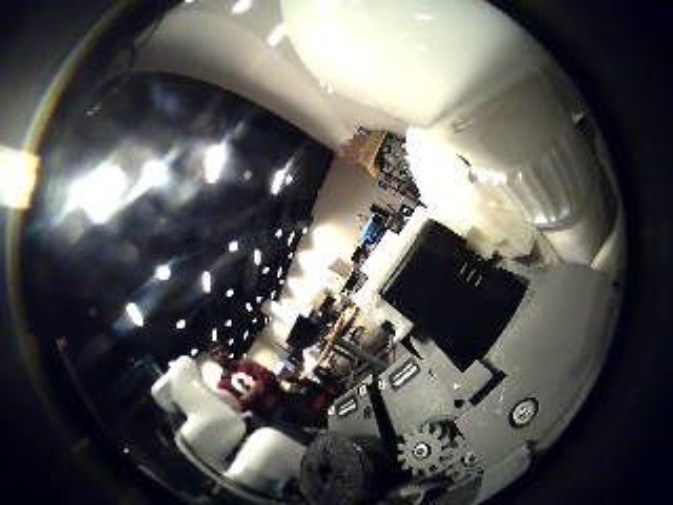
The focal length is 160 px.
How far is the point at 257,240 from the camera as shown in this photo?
15.046 ft

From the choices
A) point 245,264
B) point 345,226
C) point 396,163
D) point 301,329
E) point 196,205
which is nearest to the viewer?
point 396,163

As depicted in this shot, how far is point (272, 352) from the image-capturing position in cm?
654.0

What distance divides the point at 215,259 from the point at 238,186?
196.4 cm

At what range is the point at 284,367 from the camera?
2030 mm

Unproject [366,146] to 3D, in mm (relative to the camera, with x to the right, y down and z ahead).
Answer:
(388, -1239, 1703)

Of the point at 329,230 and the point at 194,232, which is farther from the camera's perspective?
the point at 329,230

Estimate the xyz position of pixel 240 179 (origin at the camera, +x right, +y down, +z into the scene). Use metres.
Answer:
(-2.137, -1.557, 3.111)

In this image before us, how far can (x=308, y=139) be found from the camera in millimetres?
4163

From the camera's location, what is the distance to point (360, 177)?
537.2 centimetres

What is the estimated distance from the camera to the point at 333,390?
1442mm

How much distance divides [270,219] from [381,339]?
4294 millimetres

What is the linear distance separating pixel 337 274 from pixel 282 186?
3.69 m

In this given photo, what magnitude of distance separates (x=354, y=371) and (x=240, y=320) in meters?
5.39

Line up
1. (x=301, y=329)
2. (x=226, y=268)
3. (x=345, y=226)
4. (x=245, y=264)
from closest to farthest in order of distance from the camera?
(x=301, y=329)
(x=226, y=268)
(x=245, y=264)
(x=345, y=226)

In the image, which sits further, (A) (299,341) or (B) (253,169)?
(B) (253,169)

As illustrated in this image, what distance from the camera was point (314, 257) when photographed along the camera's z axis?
642.8 centimetres

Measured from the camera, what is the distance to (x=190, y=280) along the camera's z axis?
2.98 m

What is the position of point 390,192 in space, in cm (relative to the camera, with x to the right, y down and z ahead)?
(184.8, -187.3, 500.3)

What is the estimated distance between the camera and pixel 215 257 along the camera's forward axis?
347.6 centimetres

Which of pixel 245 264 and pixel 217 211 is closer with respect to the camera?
pixel 217 211

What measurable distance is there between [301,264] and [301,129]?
16.427ft

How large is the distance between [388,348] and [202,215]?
4.11m
